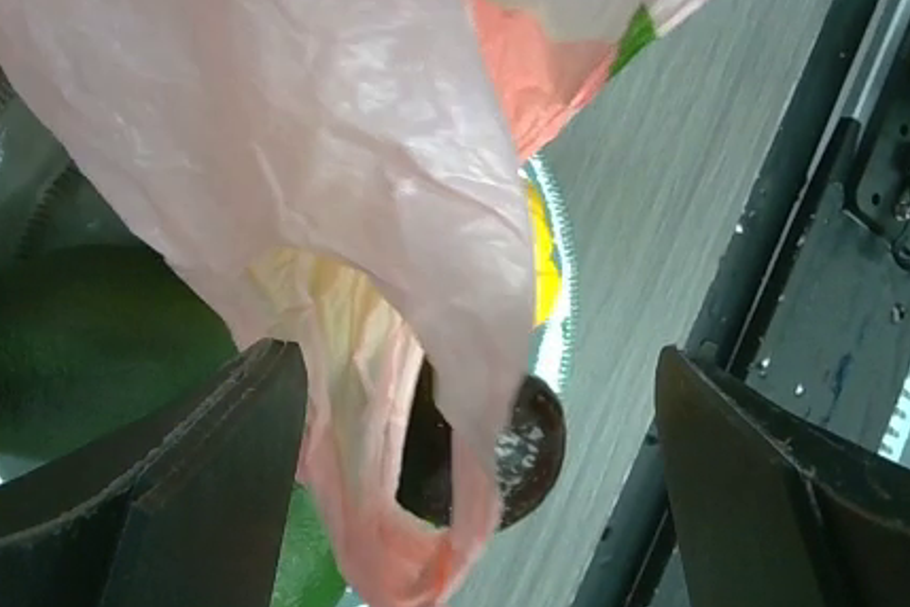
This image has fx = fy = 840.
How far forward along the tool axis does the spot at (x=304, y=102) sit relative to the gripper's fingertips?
1.2 cm
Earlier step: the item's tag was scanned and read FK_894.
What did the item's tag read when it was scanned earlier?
FK_894
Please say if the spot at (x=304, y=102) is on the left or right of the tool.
left
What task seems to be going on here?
A gripper seems to be handling a thin, crinkly item above a table.
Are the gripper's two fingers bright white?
No, they're dark.
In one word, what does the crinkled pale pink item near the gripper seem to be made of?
Plastic
